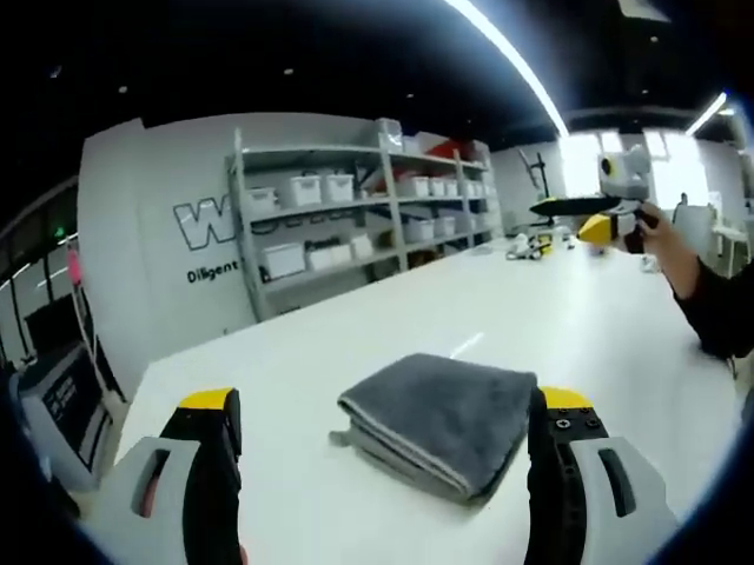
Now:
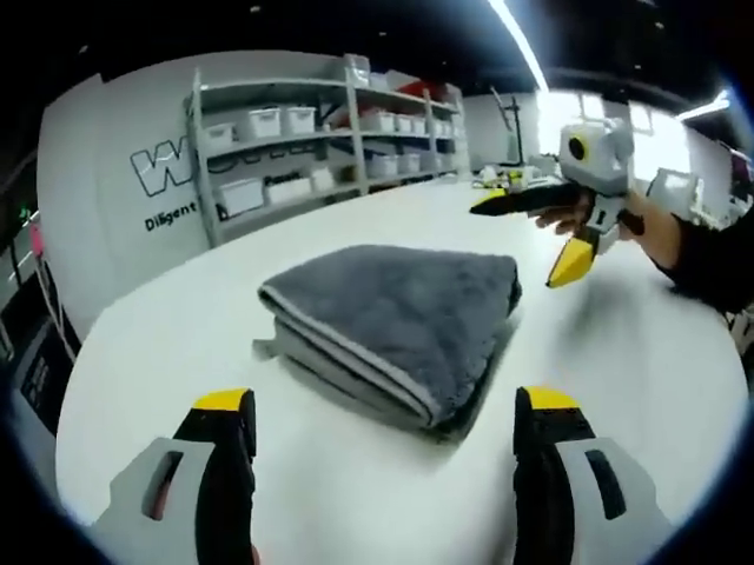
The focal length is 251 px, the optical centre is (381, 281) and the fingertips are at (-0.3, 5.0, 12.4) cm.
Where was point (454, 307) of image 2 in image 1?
[486, 420]
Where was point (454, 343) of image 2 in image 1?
[484, 447]
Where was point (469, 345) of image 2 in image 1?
[494, 448]
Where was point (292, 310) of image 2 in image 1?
[366, 417]
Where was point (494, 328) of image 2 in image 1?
[512, 436]
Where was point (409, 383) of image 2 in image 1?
[454, 474]
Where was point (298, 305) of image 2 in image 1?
[371, 414]
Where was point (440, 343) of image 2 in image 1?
[474, 448]
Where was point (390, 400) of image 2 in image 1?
[440, 483]
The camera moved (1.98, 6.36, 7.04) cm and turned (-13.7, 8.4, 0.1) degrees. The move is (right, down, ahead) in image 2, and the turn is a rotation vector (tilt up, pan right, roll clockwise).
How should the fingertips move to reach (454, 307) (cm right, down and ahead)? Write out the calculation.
In image 1: (486, 420)
Lens distortion: too large to triangulate
Estimated depth: about 16.8 cm
Right of the camera: about 5.1 cm
Down from the camera: about 1.8 cm
Offset = (right, down, depth) - fingertips = (5.1, 1.8, 16.8) - (-0.3, 5.0, 12.4) = (5.4, -3.2, 4.4) cm
Between the fingers? no
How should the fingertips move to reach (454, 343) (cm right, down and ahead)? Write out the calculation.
In image 1: (484, 447)
Lens distortion: too large to triangulate
Estimated depth: about 14.4 cm
Right of the camera: about 4.4 cm
Down from the camera: about 3.8 cm
Offset = (right, down, depth) - fingertips = (4.4, 3.8, 14.4) - (-0.3, 5.0, 12.4) = (4.7, -1.2, 2.0) cm
Between the fingers? no
